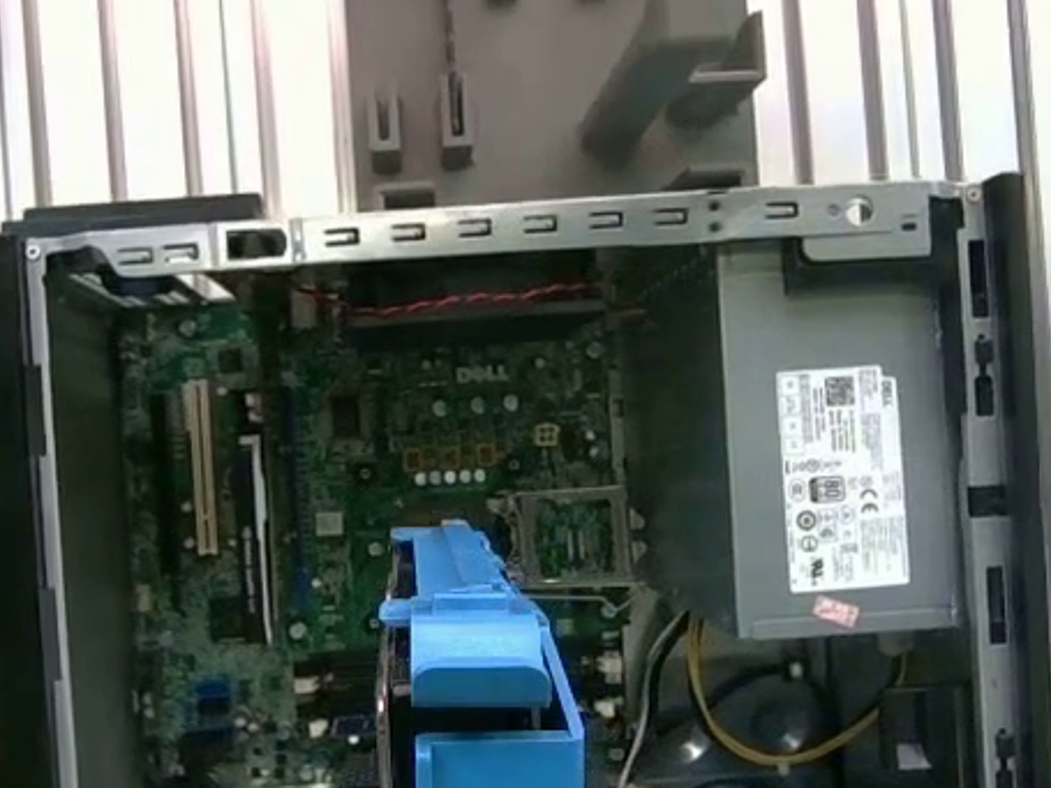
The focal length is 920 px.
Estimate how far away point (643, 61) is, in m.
0.360
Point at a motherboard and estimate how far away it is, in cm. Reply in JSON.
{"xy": [243, 514], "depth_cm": 39.1}
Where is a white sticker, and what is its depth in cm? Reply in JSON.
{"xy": [839, 412], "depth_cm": 32.0}
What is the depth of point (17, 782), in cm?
30.3
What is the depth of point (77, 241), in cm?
30.6
